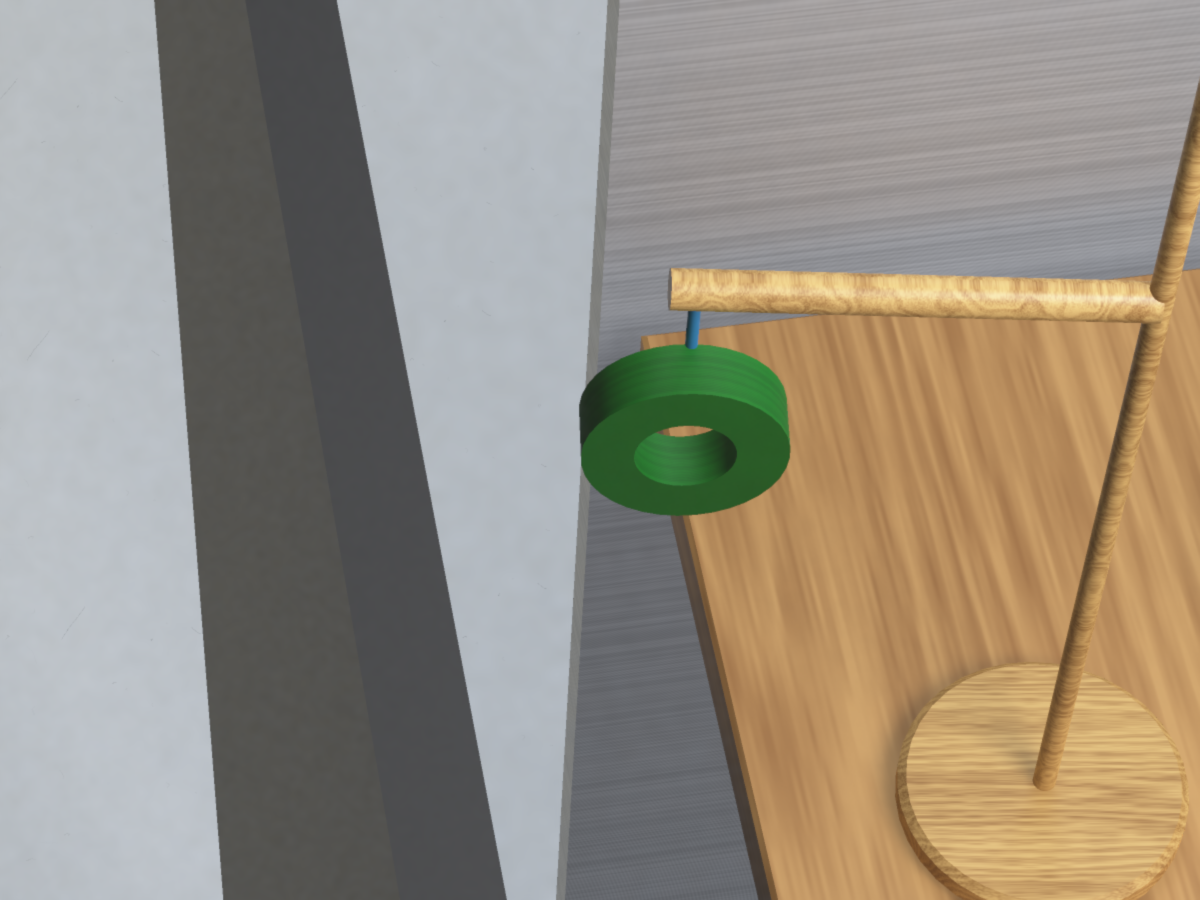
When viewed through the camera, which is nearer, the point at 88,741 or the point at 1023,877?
the point at 1023,877

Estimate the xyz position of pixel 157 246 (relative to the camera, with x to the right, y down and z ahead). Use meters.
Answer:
(-0.284, -0.131, 2.637)

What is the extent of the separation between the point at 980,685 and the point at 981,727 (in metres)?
0.018

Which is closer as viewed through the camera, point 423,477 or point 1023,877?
point 423,477

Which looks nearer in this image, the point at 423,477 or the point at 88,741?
the point at 423,477

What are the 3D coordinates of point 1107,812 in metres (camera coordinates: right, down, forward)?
(0.182, 0.130, 1.470)

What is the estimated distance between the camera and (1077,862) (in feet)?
4.782

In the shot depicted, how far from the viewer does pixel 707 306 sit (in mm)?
1232

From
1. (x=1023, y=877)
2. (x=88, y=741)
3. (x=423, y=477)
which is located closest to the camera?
(x=423, y=477)

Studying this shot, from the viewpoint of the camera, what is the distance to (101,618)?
8.106ft

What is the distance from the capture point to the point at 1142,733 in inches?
58.65

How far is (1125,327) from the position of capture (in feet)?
5.299

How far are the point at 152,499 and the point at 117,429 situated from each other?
0.058 m

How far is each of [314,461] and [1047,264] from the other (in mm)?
838

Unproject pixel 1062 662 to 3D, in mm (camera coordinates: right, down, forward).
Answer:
(159, 73, 1410)

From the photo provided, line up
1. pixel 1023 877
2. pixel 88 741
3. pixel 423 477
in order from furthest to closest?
1. pixel 88 741
2. pixel 1023 877
3. pixel 423 477

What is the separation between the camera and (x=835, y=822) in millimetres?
1480

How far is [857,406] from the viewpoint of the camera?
1.588 m

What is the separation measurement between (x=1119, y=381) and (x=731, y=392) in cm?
38.5

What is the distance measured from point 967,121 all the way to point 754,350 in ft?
0.398

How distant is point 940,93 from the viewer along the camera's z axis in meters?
1.564

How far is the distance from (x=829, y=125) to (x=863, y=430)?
0.118m

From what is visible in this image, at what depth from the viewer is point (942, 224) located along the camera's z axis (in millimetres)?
1632
